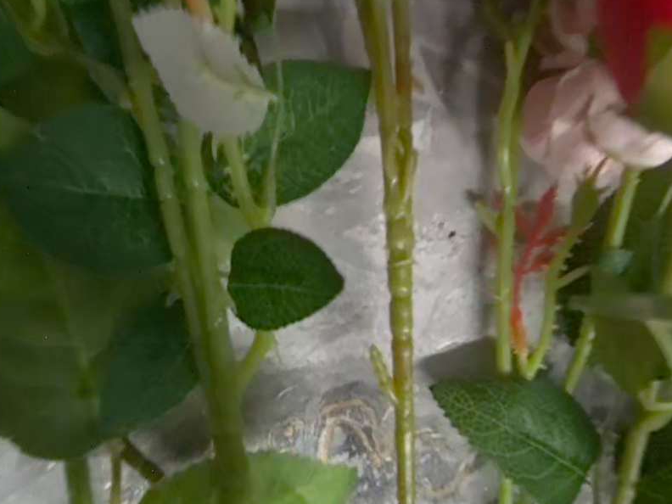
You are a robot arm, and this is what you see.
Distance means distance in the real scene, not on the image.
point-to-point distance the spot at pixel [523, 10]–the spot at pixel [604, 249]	6.7cm
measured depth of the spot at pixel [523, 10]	17.7cm
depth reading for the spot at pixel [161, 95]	10.0cm
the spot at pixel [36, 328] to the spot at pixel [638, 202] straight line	15.3cm
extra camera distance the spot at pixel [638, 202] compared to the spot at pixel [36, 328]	7.4cm
